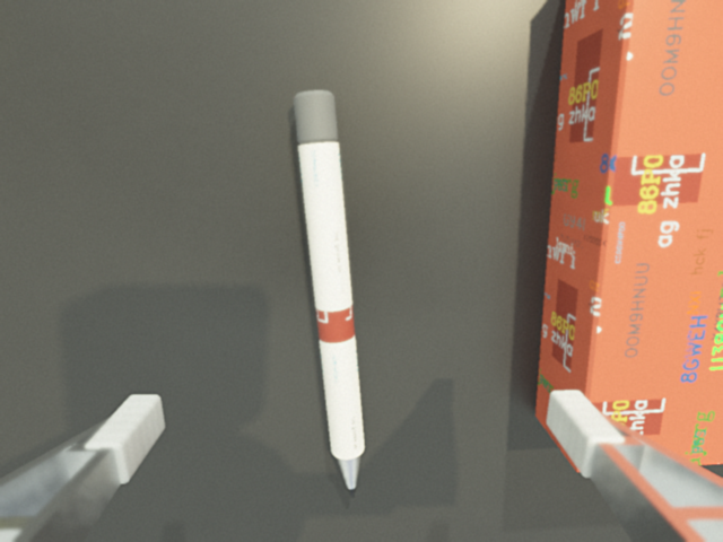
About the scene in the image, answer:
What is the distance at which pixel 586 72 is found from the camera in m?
0.10

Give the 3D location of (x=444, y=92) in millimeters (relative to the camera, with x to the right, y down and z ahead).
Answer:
(22, -47, 110)

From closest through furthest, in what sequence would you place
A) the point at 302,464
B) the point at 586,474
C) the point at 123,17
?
the point at 586,474, the point at 123,17, the point at 302,464

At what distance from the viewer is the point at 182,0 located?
0.10 meters

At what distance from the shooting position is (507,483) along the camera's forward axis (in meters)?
0.14

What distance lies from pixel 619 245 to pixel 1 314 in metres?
0.17

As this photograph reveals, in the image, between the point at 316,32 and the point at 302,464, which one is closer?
the point at 316,32

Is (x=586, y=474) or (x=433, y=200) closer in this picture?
(x=586, y=474)

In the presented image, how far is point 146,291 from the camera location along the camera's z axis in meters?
0.12

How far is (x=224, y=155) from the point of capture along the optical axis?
113 mm

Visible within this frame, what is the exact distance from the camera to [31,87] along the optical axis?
0.11m

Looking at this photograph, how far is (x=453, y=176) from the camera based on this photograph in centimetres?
11.6

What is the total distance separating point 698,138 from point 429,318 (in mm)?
77

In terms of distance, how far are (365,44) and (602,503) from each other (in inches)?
6.60

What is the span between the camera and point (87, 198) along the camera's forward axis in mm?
115

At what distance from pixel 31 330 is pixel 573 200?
0.16 m

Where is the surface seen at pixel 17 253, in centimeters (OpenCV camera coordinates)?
(-9.7, -0.5, 11.8)

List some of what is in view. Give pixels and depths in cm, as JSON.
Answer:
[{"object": "pen", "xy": [331, 274], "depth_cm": 11.2}]
